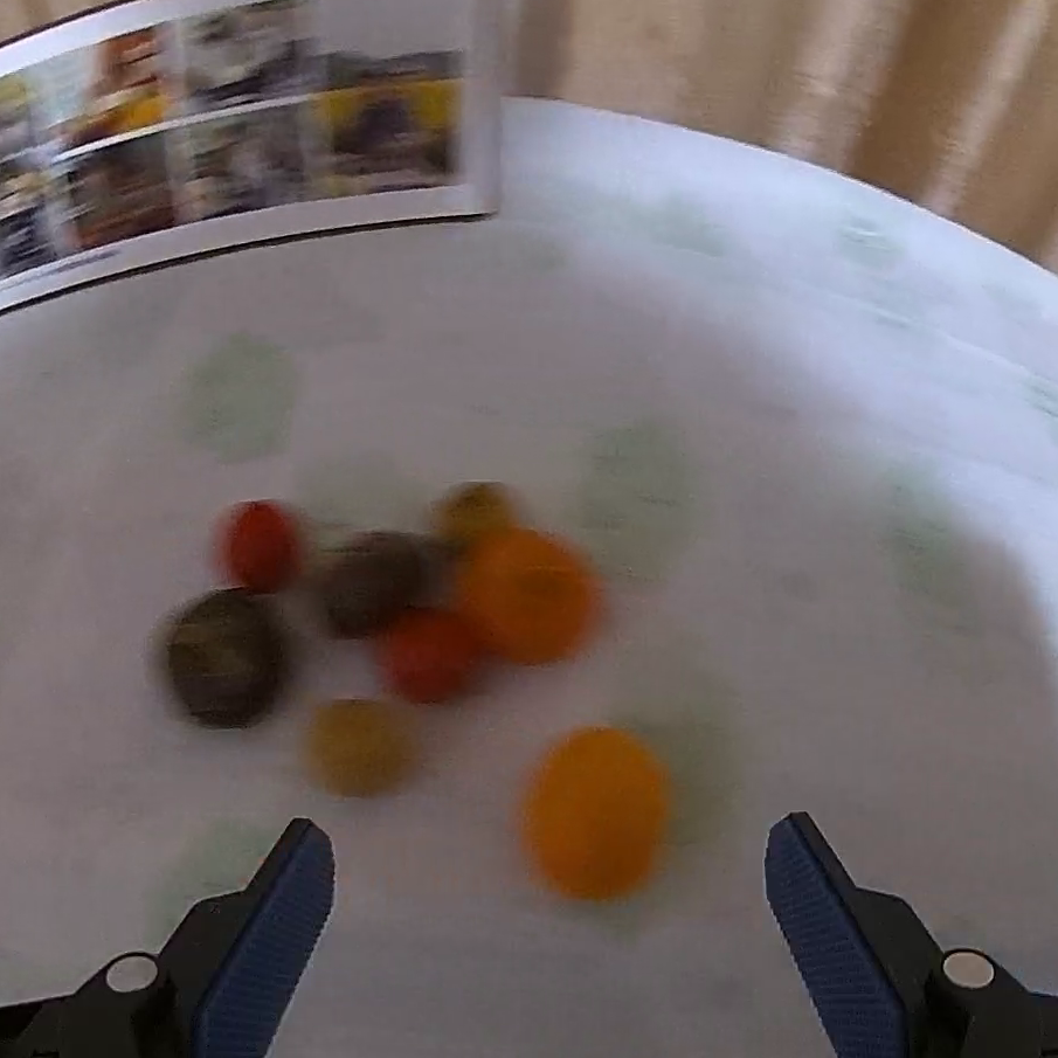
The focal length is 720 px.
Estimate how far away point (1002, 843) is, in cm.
20.6
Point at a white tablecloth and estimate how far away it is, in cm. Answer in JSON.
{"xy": [790, 427], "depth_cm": 27.2}
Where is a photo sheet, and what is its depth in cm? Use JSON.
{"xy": [205, 123], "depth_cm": 23.7}
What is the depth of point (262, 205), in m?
0.277
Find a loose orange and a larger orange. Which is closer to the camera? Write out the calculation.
Loose orange: pixel (594, 810), depth: about 17.0 cm
Larger orange: pixel (527, 592), depth: about 19.2 cm
Comparison: 17.0 < 19.2
Closer to the camera: loose orange
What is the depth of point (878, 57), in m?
0.444
